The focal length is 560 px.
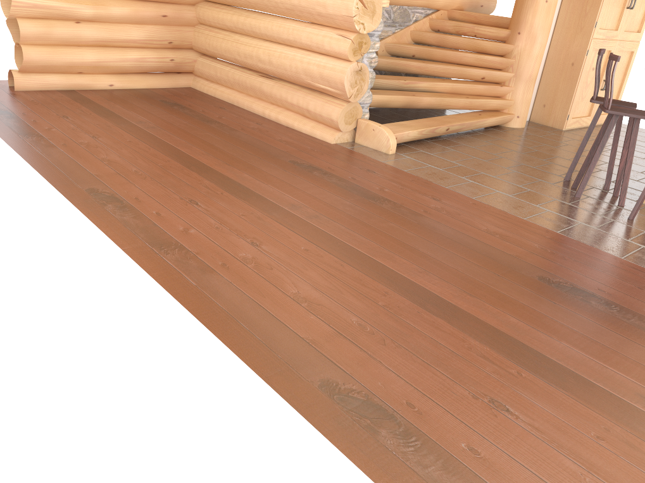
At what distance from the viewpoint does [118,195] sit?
4150 mm

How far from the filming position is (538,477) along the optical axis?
6.99ft

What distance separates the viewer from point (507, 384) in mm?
2632

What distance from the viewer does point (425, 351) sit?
2796 millimetres

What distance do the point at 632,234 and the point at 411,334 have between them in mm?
2803

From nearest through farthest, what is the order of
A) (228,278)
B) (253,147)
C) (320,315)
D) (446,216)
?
(320,315)
(228,278)
(446,216)
(253,147)

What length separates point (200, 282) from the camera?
3.15 metres

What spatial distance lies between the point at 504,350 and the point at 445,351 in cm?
33

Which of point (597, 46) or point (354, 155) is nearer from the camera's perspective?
point (354, 155)

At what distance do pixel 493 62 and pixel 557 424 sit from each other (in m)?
6.59

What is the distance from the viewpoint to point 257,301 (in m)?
3.04

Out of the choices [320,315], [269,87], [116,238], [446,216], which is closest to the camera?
[320,315]

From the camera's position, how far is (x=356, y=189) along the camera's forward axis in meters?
4.90

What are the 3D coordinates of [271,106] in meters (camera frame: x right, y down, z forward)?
(-0.63, -1.67, 6.95)

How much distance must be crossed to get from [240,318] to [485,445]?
1.31 metres

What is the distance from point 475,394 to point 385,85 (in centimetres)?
544

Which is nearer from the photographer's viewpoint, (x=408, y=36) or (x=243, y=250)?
(x=243, y=250)

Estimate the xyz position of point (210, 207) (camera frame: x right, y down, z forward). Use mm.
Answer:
(-831, -256, 4160)

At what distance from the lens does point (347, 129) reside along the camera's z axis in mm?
6224

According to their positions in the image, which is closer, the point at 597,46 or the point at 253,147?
the point at 253,147

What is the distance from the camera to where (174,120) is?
249 inches

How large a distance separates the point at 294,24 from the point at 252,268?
3979mm

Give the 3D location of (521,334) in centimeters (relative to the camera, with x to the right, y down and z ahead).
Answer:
(108, 51, 305)
